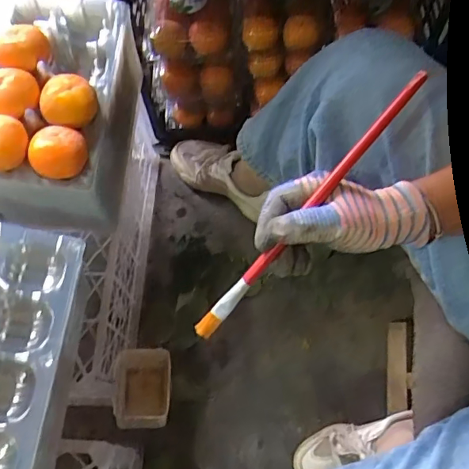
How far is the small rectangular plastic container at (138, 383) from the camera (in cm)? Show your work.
Edge pixels: (141, 348), (141, 428)
Physical size across the view ≈ 11.1 cm
Size in the image = 428 − 348 = 80 px
Focal length ≈ 480 px
Depth = focal length × physical size ÷ size in the image = 480 × 11.1 ÷ 80 = 66.6 cm
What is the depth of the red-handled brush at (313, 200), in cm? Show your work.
Edge pixels: (427, 75), (199, 335)
Physical size across the view ≈ 27.5 cm
Size in the image = √((427 − 199)² + (335 − 75)²) = 346 px
Depth = focal length × physical size ÷ size in the image = 480 × 27.5 ÷ 346 = 38.2 cm
